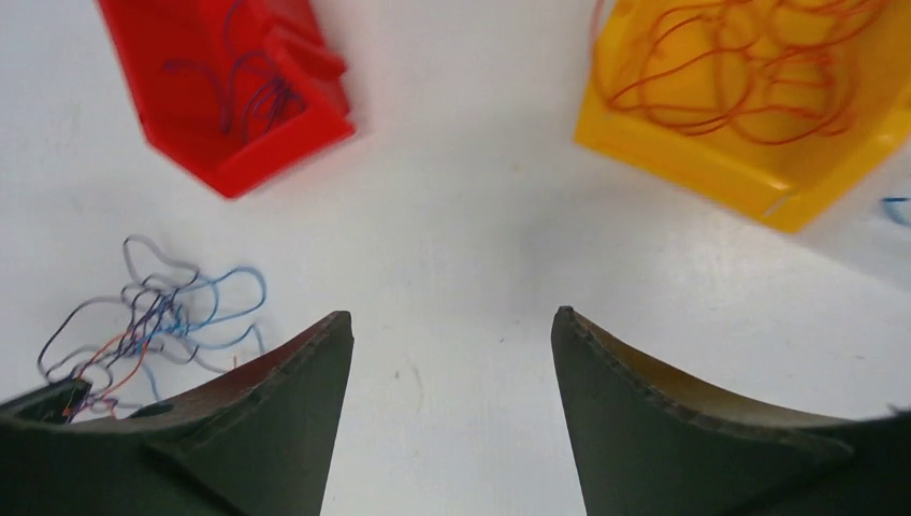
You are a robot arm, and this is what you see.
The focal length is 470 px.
Q1. In standard image coordinates, is the x value of the yellow bin at pixel (769, 176) less than half the image width?
a. no b. yes
A1. a

Q2. Which side of the image is free of the red plastic bin at pixel (165, 31), left or right?
a. left b. right
A2. b

